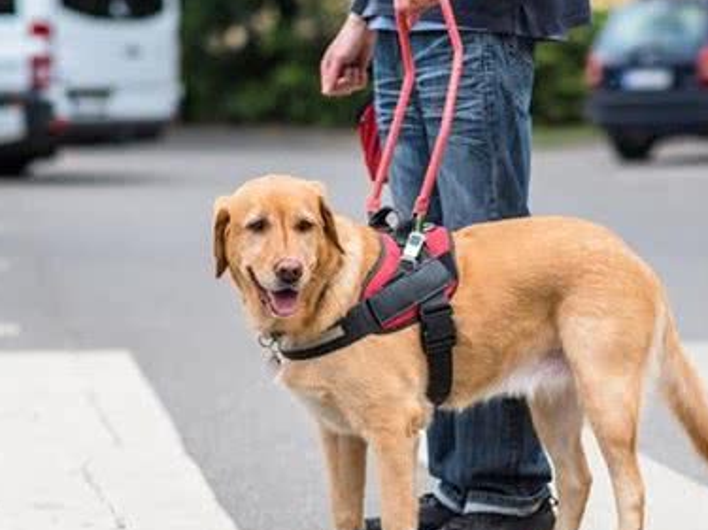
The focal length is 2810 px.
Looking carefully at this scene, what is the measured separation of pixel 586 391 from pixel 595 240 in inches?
12.9

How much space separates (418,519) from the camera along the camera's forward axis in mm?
6504

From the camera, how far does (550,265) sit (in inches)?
237

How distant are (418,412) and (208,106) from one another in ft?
114

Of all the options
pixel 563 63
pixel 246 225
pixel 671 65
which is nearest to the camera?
pixel 246 225

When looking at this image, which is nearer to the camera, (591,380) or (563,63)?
(591,380)

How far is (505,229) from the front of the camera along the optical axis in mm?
6091

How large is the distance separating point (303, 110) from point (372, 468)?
31.3m

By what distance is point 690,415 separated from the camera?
6.20m

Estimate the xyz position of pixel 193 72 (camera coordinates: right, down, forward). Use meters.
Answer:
(-2.29, -2.75, 40.23)

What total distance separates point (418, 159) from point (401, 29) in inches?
16.8

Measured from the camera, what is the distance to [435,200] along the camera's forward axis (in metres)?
6.61

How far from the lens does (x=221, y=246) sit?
5.79 metres

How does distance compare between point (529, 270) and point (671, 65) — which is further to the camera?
point (671, 65)

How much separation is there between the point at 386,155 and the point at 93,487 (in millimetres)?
1715

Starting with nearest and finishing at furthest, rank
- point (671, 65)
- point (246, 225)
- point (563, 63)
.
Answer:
point (246, 225), point (671, 65), point (563, 63)

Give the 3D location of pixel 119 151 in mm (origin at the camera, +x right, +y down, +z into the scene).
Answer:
(-2743, -1328, 33023)

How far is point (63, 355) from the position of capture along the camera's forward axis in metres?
10.8

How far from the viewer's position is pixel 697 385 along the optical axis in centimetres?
624

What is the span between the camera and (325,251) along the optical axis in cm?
577

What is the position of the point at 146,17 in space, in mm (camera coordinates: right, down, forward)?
(-2016, -2402, 27340)

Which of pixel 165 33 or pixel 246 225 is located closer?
pixel 246 225

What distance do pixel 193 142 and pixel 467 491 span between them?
2906cm
